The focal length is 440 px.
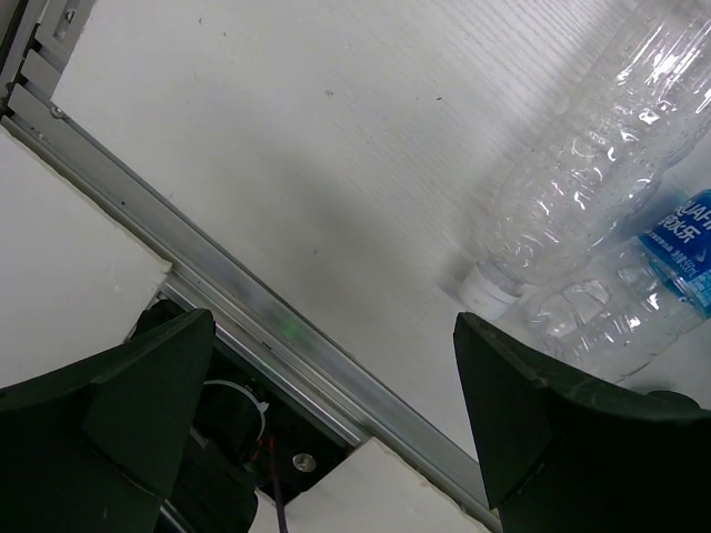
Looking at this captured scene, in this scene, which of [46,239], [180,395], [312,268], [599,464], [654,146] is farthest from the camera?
[46,239]

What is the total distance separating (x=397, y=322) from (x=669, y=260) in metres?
0.165

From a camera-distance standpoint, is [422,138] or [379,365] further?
[379,365]

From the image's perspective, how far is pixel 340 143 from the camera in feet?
0.916

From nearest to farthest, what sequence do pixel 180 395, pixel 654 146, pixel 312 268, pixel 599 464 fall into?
1. pixel 599 464
2. pixel 180 395
3. pixel 654 146
4. pixel 312 268

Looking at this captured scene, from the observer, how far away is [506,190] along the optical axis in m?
0.269

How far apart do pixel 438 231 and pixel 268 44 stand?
0.158 meters

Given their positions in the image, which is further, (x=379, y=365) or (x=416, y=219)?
(x=379, y=365)

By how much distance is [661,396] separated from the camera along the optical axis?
0.282 m

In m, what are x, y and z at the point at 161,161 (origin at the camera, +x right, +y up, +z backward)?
(-0.130, 0.077, -0.305)

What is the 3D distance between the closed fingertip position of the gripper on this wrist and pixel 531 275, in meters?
0.151

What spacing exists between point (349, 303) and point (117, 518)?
0.764 feet

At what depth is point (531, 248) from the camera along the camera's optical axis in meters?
0.249

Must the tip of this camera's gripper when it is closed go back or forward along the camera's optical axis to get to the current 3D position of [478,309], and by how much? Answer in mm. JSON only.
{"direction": "forward", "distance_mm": 112}

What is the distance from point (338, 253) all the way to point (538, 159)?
0.140m

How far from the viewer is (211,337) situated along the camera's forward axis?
15.3cm

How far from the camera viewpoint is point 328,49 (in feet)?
0.857

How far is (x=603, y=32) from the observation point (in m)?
0.232

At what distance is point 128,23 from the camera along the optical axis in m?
0.278

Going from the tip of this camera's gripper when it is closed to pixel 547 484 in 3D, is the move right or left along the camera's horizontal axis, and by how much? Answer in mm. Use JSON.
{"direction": "right", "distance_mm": 43}

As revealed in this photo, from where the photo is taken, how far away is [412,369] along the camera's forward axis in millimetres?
325

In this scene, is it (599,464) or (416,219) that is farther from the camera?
(416,219)

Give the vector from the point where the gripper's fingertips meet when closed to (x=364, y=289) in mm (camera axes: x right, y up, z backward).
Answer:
(18, 4, -161)

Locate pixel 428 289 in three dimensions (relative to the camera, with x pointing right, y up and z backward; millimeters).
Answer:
(56, -13, -302)

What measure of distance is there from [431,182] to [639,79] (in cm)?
12.4

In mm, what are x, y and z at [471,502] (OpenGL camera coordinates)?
(103, -192, -358)

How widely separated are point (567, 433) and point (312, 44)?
25.7 cm
